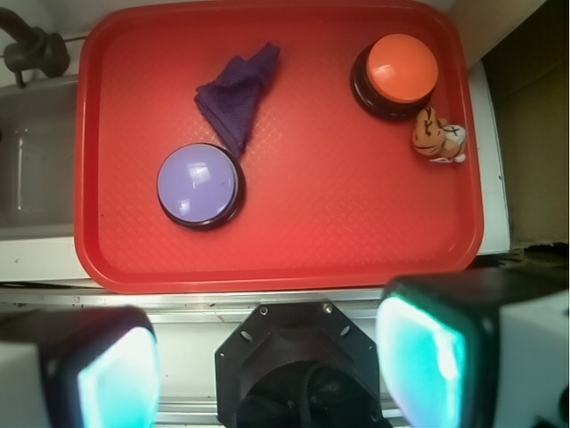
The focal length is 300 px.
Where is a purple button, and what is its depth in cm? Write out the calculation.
Pixel: (198, 185)
Edges: (160, 202), (238, 169)
Span in pixels = sqrt((238 - 160)^2 + (202 - 169)^2) = 85 px
True span ≈ 7.8 cm
Distance from the camera = focal length * true span / span in pixels = 300 * 7.8 / 85 = 27.5 cm
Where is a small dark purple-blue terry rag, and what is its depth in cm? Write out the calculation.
Pixel: (236, 94)
Edges: (209, 83), (258, 103)
Span in pixels = sqrt((258 - 209)^2 + (103 - 83)^2) = 53 px
True span ≈ 5.3 cm
Distance from the camera = focal length * true span / span in pixels = 300 * 5.3 / 53 = 30.0 cm
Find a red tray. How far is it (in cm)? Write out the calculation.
Pixel: (356, 232)
Edges: (76, 149), (475, 139)
Span in pixels = sqrt((475 - 76)^2 + (149 - 139)^2) = 399 px
True span ≈ 40.7 cm
Distance from the camera = focal length * true span / span in pixels = 300 * 40.7 / 399 = 30.6 cm
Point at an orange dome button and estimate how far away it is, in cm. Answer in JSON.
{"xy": [400, 73], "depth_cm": 27.4}
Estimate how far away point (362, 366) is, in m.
0.24
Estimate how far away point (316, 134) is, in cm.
30.2
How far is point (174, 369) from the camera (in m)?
0.28
